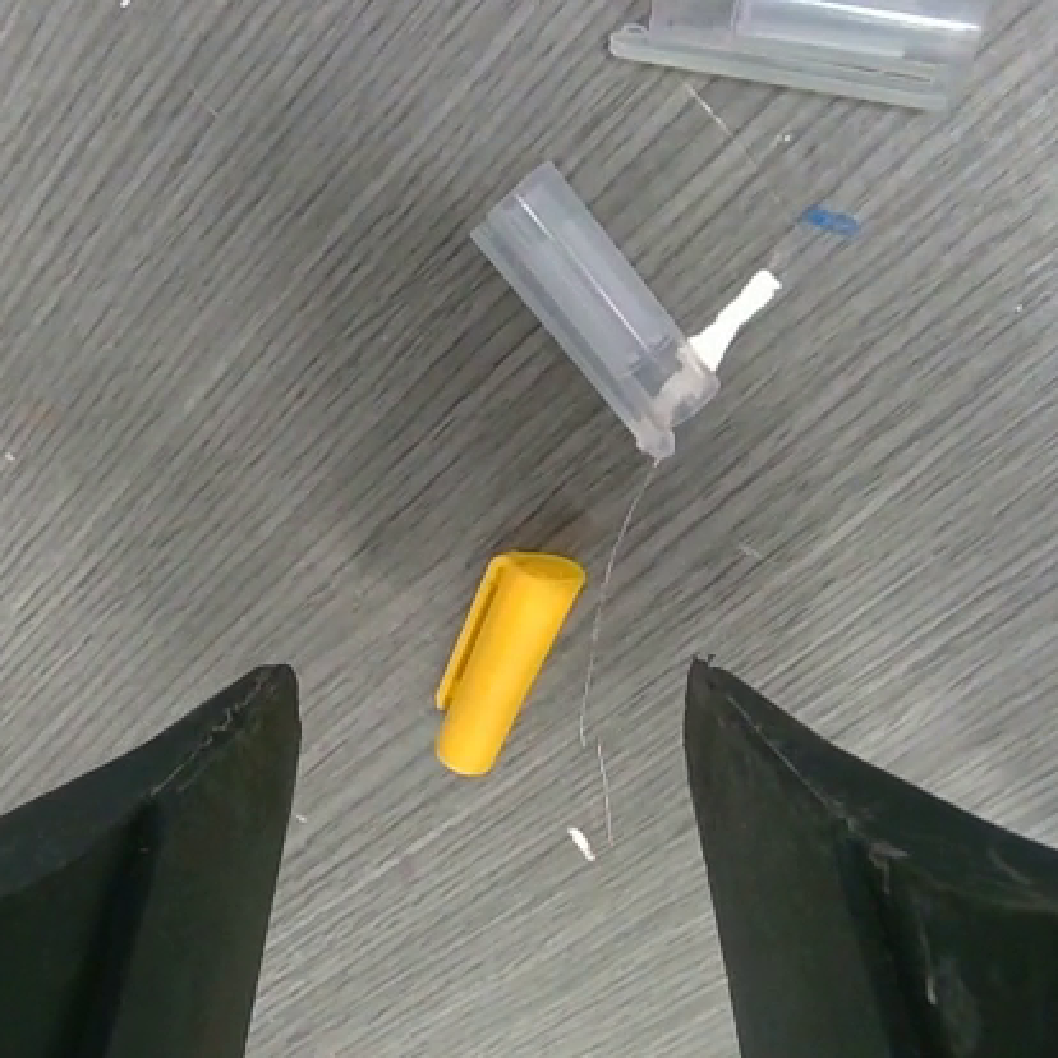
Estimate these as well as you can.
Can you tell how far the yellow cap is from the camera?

Its depth is about 16.1cm.

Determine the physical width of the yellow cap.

About 1.5cm, judging by the image.

